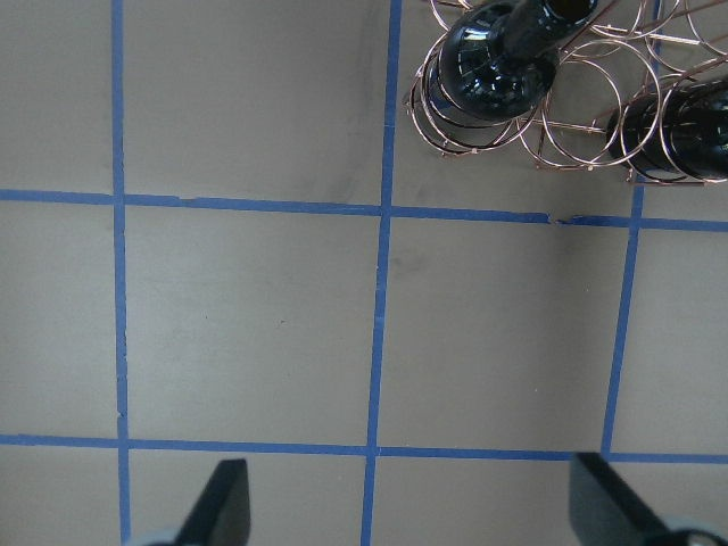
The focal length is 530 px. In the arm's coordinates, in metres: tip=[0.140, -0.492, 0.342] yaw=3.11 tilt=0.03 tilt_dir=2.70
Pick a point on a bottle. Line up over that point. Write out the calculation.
Bottle: at (494, 71)
Where the gripper would land: (372, 297)
Offset right in the picture ≈ 0.065 m
Offset up in the picture ≈ 0.157 m
Picture right, in the arm's axes = (cos(yaw), sin(yaw)) = (cos(3.11), sin(3.11)) = (-1.000, 0.032)
Picture up, in the arm's axes = (-sin(yaw), cos(yaw)) = (-0.032, -1.000)
Move = offset right * picture right + offset up * picture up = 0.065 * (-1.000, 0.032) + 0.157 * (-0.032, -1.000) = (-0.070, -0.155) m
Goal = tip + move = (0.140, -0.492) + (-0.070, -0.155) = (0.070, -0.647) m
Length of the move = sqrt((-0.070)^2 + (-0.155)^2) = 0.170 m
Lined up before the move (within 0.02 m)? 0.170 >= 0.02, so no
